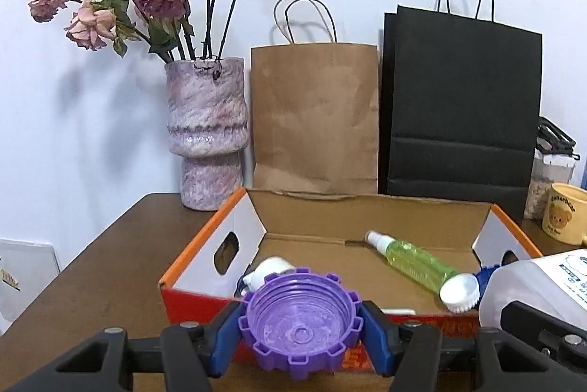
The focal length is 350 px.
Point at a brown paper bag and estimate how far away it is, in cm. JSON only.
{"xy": [313, 93], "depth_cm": 52.2}
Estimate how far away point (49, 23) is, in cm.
51.9
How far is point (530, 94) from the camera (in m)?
0.441
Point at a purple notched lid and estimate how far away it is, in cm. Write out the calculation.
Pixel: (300, 323)
Endpoints: (246, 310), (359, 336)
Size in the image = sqrt((359 - 246)^2 + (336 - 310)^2) = 116 px
True size ≈ 4.8 cm
Distance = focal length * true size / size in the image = 350 * 4.8 / 116 = 14.5 cm
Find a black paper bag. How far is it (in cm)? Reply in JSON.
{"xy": [467, 79], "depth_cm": 45.1}
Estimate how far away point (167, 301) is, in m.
0.245
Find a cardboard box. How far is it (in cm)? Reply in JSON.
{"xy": [316, 232], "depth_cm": 45.7}
